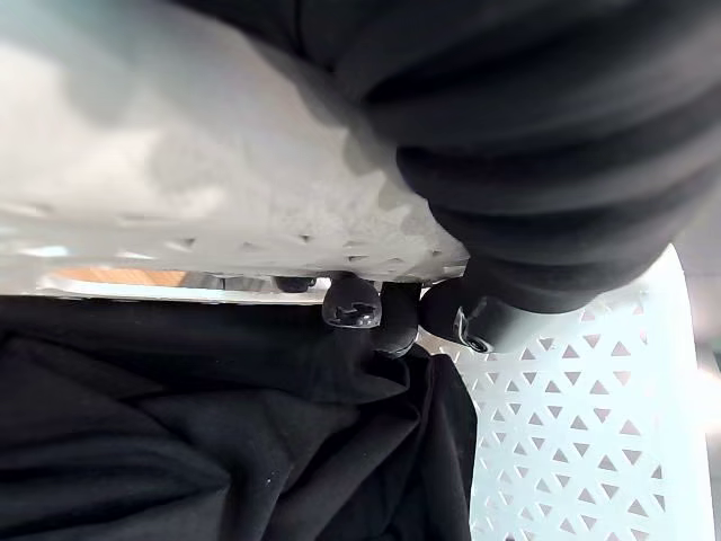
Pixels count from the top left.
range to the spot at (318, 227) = 7.7 cm.
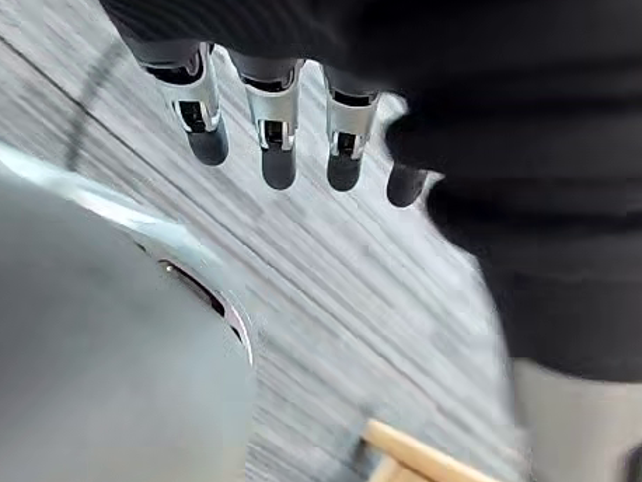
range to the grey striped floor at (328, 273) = 59.9 cm.
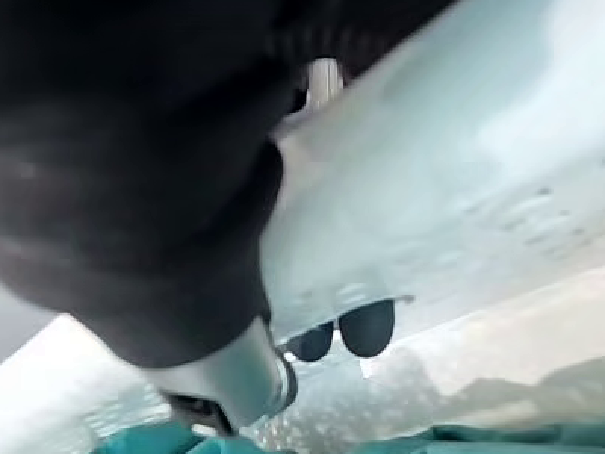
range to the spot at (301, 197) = 7.9 cm.
